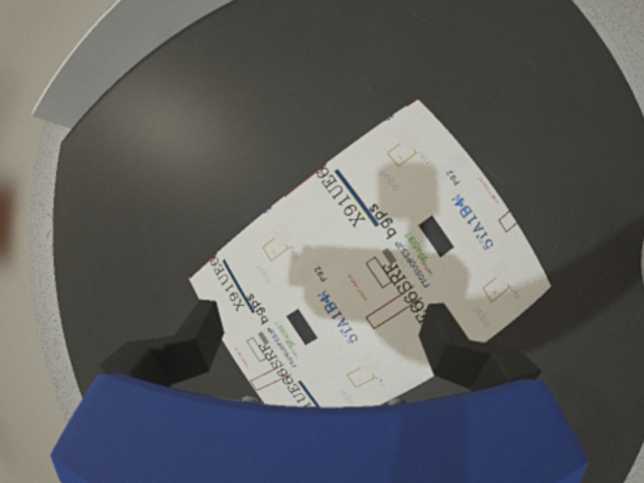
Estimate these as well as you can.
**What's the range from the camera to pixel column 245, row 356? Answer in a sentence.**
The camera is separated from pixel column 245, row 356 by 24.5 centimeters.

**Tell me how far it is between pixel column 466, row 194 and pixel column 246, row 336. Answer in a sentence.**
Pixel column 466, row 194 and pixel column 246, row 336 sit about 24.2 centimeters from each other.

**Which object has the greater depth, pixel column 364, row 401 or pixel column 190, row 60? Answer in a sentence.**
Between pixel column 364, row 401 and pixel column 190, row 60, the greater distance from the camera belongs to pixel column 190, row 60.

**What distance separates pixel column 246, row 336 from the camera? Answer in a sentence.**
The camera depth at pixel column 246, row 336 is 24.5 centimeters.

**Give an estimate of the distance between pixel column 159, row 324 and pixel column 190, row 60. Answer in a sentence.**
The distance separating pixel column 159, row 324 and pixel column 190, row 60 is roughly 36.9 centimeters.

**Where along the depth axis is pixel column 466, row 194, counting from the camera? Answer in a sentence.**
The picture puts pixel column 466, row 194 at a depth of 19.7 centimeters.

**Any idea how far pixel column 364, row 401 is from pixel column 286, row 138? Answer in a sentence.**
A string stretched from pixel column 364, row 401 to pixel column 286, row 138 would measure 25.9 centimeters.

